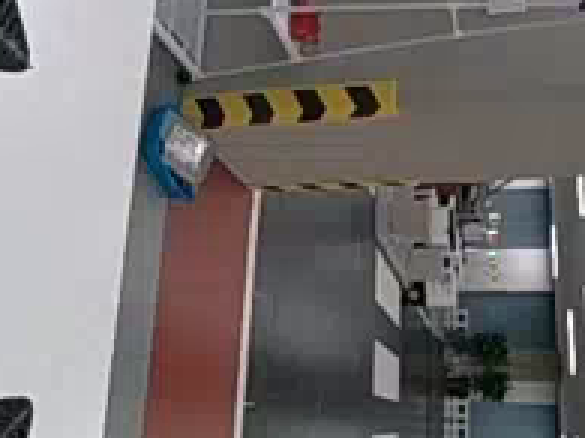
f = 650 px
straight-line distance pixel 394,421 to pixel 445,73 (m): 6.1
pixel 364,58 distance from lens (m): 2.3
pixel 394,421 compared to pixel 445,73, nearer: pixel 445,73
spatial distance pixel 307,286 to pixel 82,301 (m): 3.8
pixel 82,301 depth estimate (m): 0.5
closest to lens, pixel 307,286 or pixel 403,406: pixel 307,286
